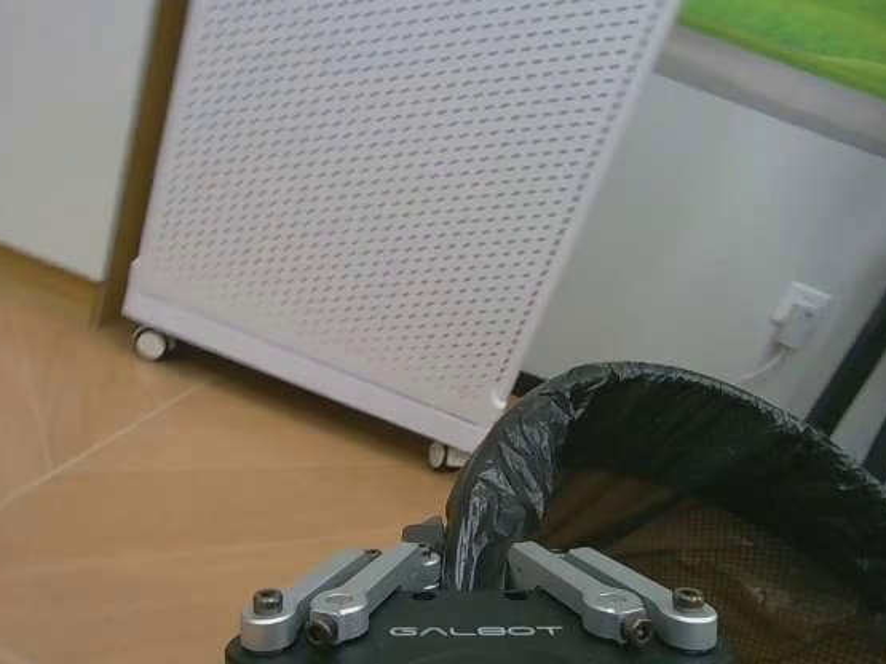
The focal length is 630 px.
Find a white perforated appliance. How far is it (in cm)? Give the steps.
Pixel: (380, 171)
Edge pixels: (170, 107), (577, 228)
Size in the image = √((577 - 170)² + (228 - 107)²) = 425 px
Real size ≈ 54.3 cm
Distance from the camera = focal length · real size / size in the image = 630 · 54.3 / 425 = 80.5 cm
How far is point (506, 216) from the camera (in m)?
0.78
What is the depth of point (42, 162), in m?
0.88
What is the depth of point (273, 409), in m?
0.92
